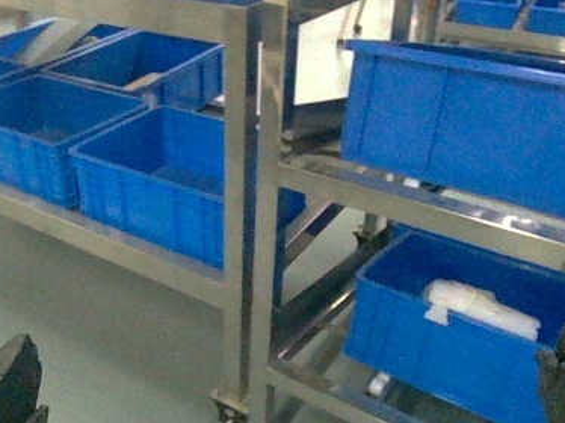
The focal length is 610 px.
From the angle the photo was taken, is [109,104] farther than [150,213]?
Yes

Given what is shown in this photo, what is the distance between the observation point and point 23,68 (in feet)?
5.489

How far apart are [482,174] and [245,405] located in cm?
69.8

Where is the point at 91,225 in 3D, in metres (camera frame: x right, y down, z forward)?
(-0.411, 0.031, 1.290)

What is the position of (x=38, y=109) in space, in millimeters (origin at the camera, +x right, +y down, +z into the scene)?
(-696, -292, 1704)

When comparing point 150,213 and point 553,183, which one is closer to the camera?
point 553,183

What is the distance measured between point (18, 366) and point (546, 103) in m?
0.772

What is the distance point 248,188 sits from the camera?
3.277ft

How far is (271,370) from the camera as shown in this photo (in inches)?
43.89

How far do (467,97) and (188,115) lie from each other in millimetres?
818

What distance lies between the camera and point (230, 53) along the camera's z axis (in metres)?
0.896

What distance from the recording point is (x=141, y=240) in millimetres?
1251

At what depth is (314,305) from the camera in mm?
1301

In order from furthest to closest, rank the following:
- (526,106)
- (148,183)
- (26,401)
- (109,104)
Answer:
(109,104), (148,183), (526,106), (26,401)

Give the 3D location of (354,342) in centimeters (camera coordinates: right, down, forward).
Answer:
(13.1, 24.3, 113.8)

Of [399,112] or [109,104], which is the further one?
[109,104]

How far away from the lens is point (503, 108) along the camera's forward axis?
2.568 ft

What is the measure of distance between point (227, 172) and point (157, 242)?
32.1cm

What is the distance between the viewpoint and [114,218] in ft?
4.194

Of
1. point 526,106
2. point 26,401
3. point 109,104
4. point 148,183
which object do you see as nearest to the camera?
point 26,401

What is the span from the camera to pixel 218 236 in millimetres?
1141

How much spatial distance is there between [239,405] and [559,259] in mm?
730

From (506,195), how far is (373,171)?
18.8cm
